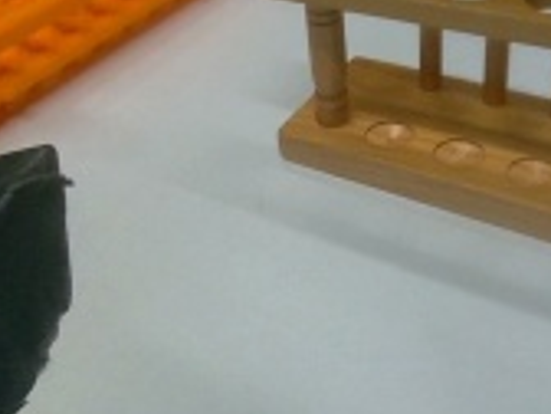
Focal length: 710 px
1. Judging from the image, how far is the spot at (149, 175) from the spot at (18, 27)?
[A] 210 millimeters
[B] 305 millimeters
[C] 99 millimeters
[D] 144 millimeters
C
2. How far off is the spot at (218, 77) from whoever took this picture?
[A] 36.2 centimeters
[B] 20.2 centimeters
A
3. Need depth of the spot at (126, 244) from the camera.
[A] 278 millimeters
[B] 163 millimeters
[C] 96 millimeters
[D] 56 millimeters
A
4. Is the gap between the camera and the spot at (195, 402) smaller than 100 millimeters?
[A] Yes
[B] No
B
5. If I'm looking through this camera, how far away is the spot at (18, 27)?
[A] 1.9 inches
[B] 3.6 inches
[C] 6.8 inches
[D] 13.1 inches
D
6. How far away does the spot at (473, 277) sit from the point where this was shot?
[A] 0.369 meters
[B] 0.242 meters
B
